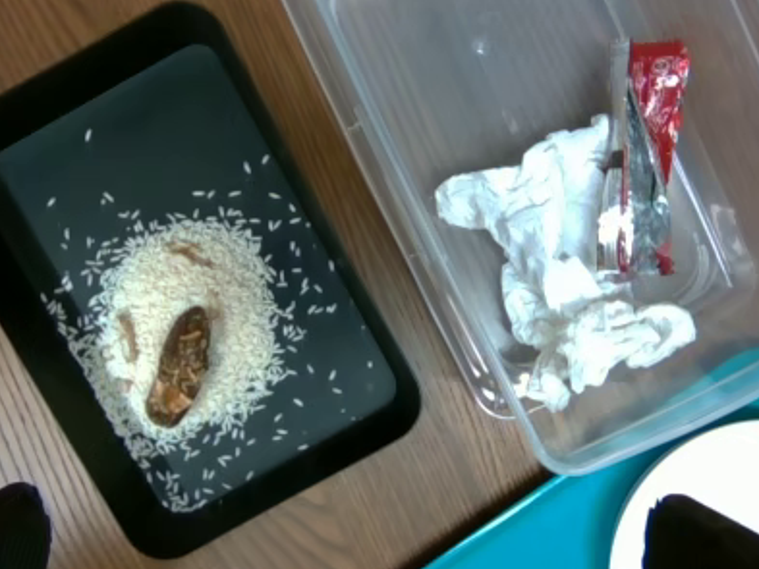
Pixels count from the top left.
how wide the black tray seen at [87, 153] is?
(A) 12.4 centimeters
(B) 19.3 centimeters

B

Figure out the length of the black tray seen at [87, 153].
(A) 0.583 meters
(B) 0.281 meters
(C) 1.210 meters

B

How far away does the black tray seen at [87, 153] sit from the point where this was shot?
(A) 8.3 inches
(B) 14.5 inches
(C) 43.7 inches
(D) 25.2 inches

B

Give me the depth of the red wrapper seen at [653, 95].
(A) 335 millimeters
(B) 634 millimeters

A

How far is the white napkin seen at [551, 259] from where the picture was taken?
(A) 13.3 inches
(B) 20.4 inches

A

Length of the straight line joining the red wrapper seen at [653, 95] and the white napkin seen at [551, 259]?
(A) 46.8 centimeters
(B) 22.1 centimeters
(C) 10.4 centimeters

C

